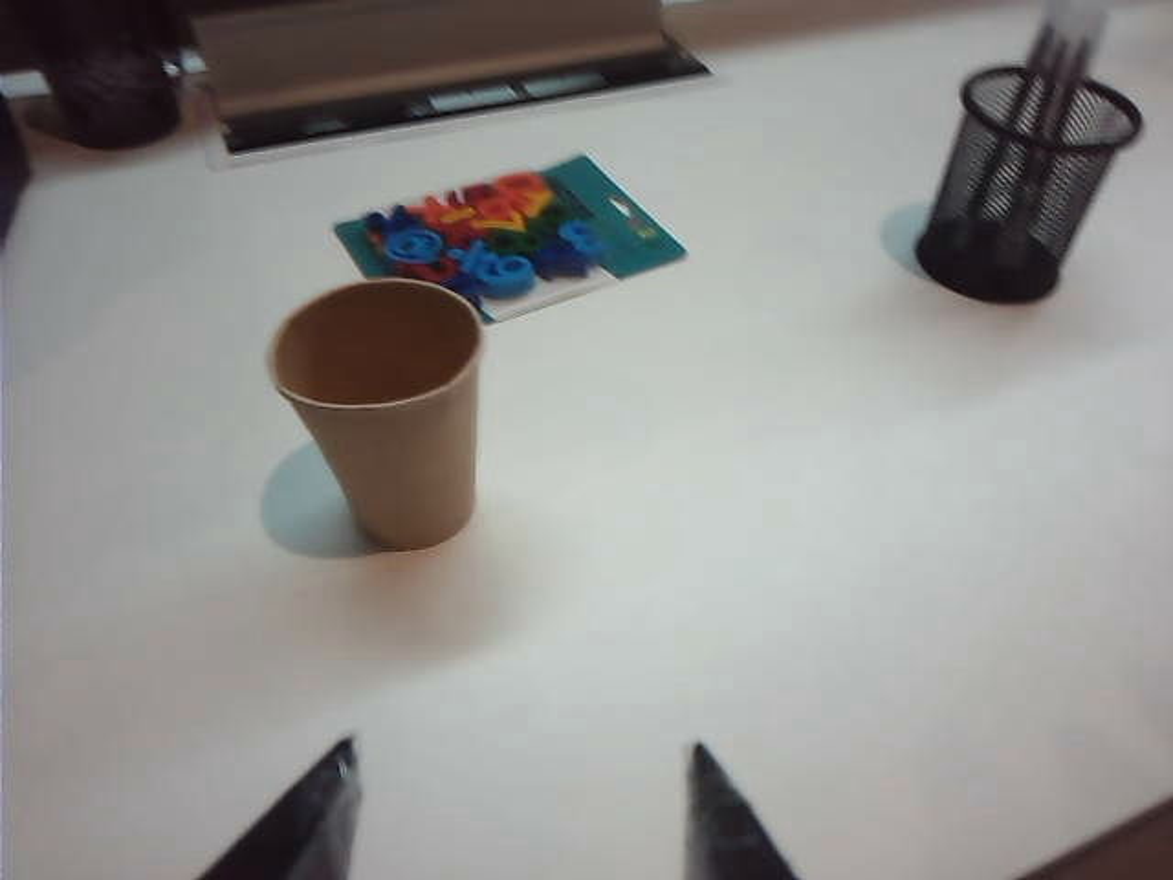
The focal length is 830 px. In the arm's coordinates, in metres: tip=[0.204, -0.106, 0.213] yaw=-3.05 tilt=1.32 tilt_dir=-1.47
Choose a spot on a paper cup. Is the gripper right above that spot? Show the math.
Paper cup: at (387, 431)
Where the gripper would land: below the picture
Gap right in the picture: about -0.071 m
Gap up in the picture: about 0.168 m
Picture right, in the arm's axes = (cos(yaw), sin(yaw)) = (cos(-3.05), sin(-3.05)) = (-0.996, -0.091)
Picture up, in the arm's axes = (-sin(yaw), cos(yaw)) = (0.091, -0.996)
Move = gap right * picture right + gap up * picture up = -0.071 * (-0.996, -0.091) + 0.168 * (0.091, -0.996) = (0.086, -0.161) m
New position = tip + move = (0.204, -0.106) + (0.086, -0.161) = (0.290, -0.267) m
Distance to move = sqrt(0.086^2 + (-0.161)^2) = 0.183 m
Lined up (within 0.02 m)? 0.183 >= 0.02, so no
